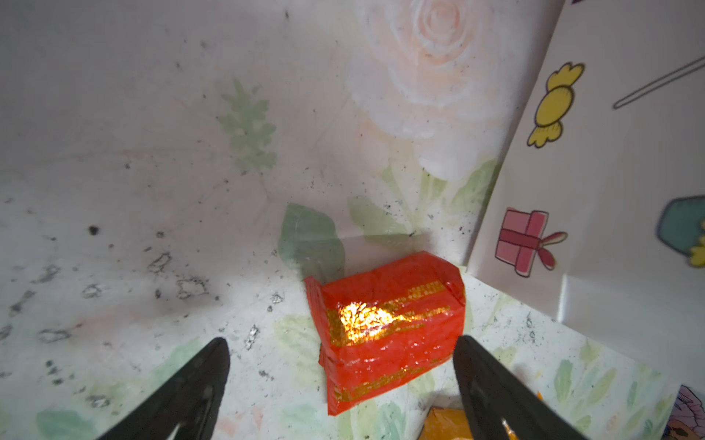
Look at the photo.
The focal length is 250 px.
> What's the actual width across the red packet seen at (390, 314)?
approximately 7.5 cm
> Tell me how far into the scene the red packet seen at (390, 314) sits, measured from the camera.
approximately 11.6 cm
